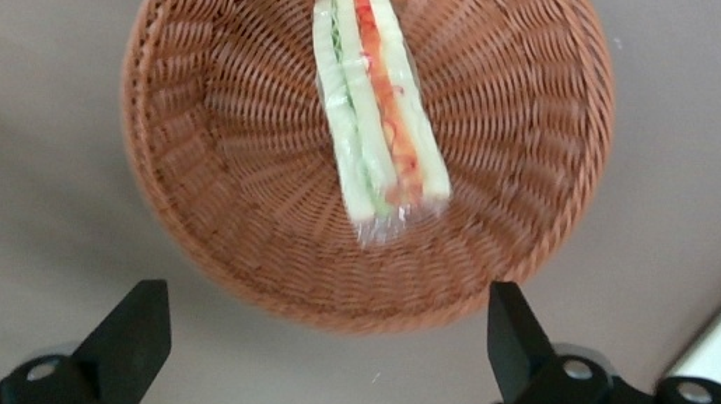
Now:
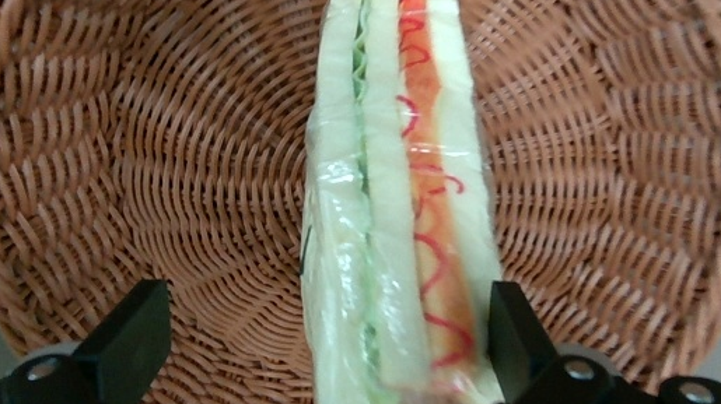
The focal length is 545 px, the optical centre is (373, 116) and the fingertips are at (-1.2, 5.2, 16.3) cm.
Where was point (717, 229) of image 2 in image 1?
[584, 81]
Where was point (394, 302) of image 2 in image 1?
[373, 154]
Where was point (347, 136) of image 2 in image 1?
[336, 80]
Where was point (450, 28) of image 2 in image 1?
[383, 6]
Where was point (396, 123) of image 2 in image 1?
[362, 67]
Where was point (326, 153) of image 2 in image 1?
[326, 91]
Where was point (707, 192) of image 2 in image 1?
[573, 60]
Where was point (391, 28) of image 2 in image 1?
[351, 15]
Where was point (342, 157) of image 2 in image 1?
[334, 91]
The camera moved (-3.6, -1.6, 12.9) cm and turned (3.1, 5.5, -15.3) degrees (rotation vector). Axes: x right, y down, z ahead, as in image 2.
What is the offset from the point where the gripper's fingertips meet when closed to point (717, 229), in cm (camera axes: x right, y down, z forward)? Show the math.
In image 1: (584, 81)
Lens distortion: small
With the camera's turn undone = (584, 81) rotated by (-3.1, -5.5, 15.3) degrees = (524, 159)
Parallax in x = 524 - 717 = -193 px
Pixels from centre = 524 - 373 = 151 px
Depth = (focal length * move right - pixels from centre * move ahead) / parallax = (545 * (-3.6) - 151 * 12.9) / (-193) = (-1962 - 1947.9) / (-193) = -3909.9 / (-193) = 20.3 cm
Right of the camera = (x - centre x) * depth / focal length = (717 - 373) * 20.3 / 545 = 12.8 cm
Down from the camera = (y - centre y) * depth / focal length = (229 - 116) * 20.3 / 545 = 4.2 cm
From the fingertips = (right, down, depth) - fingertips = (12.8, 4.2, 20.3) - (-1.2, 5.2, 16.3) = (14.0, -1.0, 4.0) cm
Would closing now pinch that exact spot? no
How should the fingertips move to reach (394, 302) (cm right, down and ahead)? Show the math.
In image 1: (373, 154)
Lens distortion: small
With the camera's turn undone = (373, 154) rotated by (-3.1, -5.5, 15.3) degrees = (307, 175)
Parallax in y = 175 - 302 = -127 px
Pixels from centre = 175 - 116 = 59 px
Depth = (focal length * move down - pixels from centre * move ahead) / parallax = (545 * (-1.6) - 59 * 12.9) / (-127) = (-872 - 761.1) / (-127) = -1633.1 / (-127) = 12.9 cm
Right of the camera = (x - centre x) * depth / focal length = (394 - 373) * 12.9 / 545 = 0.5 cm
Down from the camera = (y - centre y) * depth / focal length = (302 - 116) * 12.9 / 545 = 4.4 cm
From the fingertips = (right, down, depth) - fingertips = (0.5, 4.4, 12.9) - (-1.2, 5.2, 16.3) = (1.7, -0.8, -3.4) cm
Would closing now pinch that exact spot? maybe
